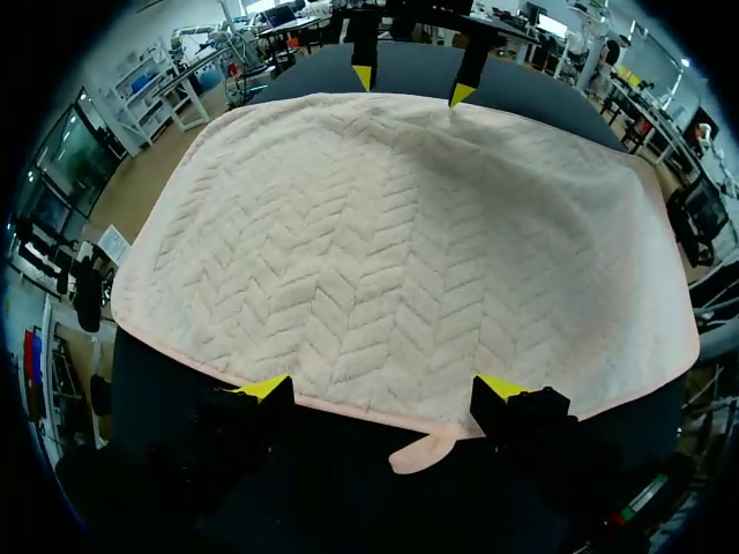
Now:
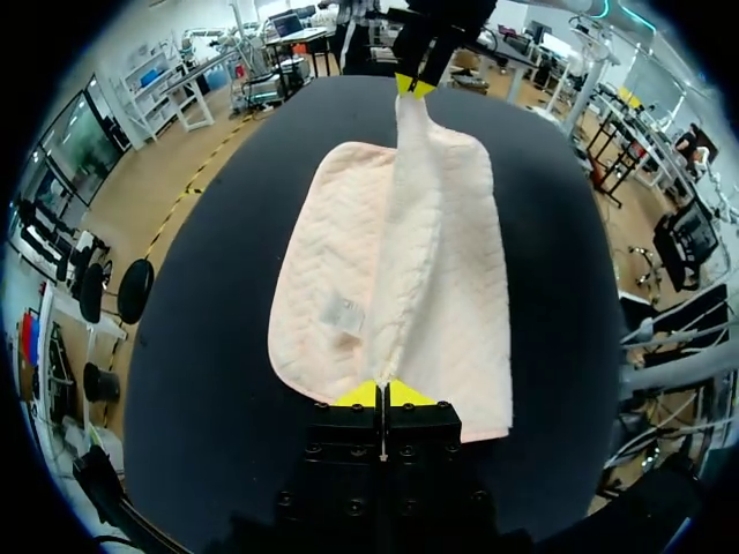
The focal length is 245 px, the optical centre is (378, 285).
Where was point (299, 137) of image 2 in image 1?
[312, 88]
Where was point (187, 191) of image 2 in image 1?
hidden
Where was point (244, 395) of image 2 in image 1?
hidden
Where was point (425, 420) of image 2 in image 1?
on the gripper
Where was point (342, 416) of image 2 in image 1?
on the gripper
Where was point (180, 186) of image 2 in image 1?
hidden
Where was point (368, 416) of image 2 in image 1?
on the gripper
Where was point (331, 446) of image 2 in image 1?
on the gripper
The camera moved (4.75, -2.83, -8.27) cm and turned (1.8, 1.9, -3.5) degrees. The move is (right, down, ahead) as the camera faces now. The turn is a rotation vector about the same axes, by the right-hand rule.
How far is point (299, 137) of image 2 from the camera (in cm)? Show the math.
Same point in image 1: (312, 88)
Lens distortion: too large to triangulate
Estimated depth ~ 34.5 cm
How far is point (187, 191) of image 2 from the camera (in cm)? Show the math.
Same point in image 1: hidden, so can't triangulate
Estimated depth ~ 128.8 cm
